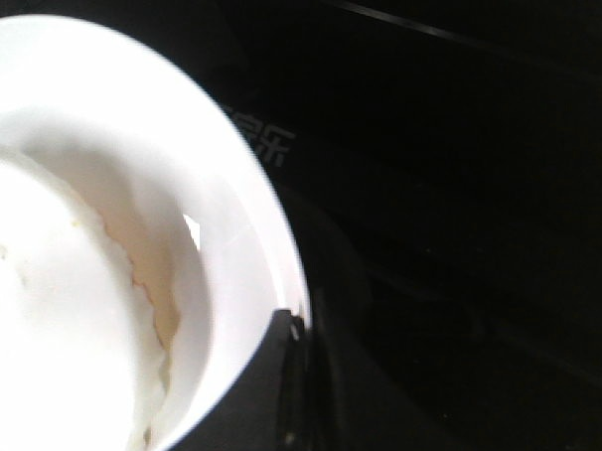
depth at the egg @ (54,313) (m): 0.116
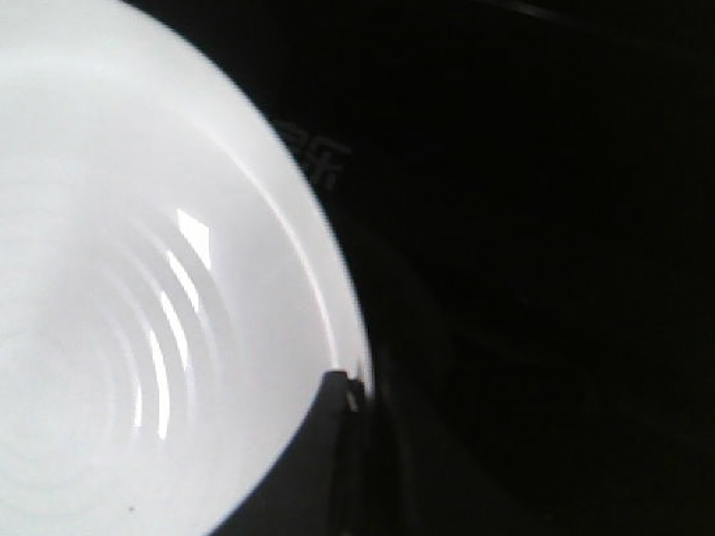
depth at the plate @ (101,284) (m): 0.146
